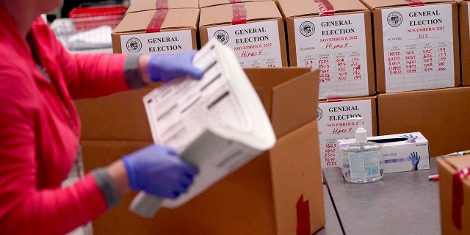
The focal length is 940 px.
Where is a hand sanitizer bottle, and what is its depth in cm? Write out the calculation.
Position in the image: (362, 158)
Endpoints: (358, 117), (364, 182)
Apparent size = sqrt((364 - 358)^2 + (182 - 117)^2) = 65 px
Real size: about 17.6 cm
Depth = focal length * real size / apparent size = 940 * 17.6 / 65 = 254.5 cm
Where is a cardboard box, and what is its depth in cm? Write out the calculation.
Position in the image: (399, 150)
Endpoints: (338, 142), (429, 156)
Apparent size = sqrt((429 - 338)^2 + (156 - 142)^2) = 92 px
Real size: about 25.5 cm
Depth = focal length * real size / apparent size = 940 * 25.5 / 92 = 260.5 cm
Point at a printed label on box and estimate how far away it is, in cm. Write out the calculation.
Position in the image: (418, 48)
Endpoints: (416, 89), (420, 6)
Apparent size = sqrt((420 - 416)^2 + (89 - 6)^2) = 83 px
Real size: about 25.0 cm
Depth = focal length * real size / apparent size = 940 * 25.0 / 83 = 283.1 cm
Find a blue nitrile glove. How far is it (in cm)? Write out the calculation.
Position in the image: (158, 171)
Endpoints: (123, 161), (192, 180)
Apparent size = sqrt((192 - 123)^2 + (180 - 161)^2) = 72 px
Real size: about 14.1 cm
Depth = focal length * real size / apparent size = 940 * 14.1 / 72 = 184.1 cm
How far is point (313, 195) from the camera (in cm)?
229.2
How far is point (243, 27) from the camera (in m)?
2.798
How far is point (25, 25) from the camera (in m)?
1.940
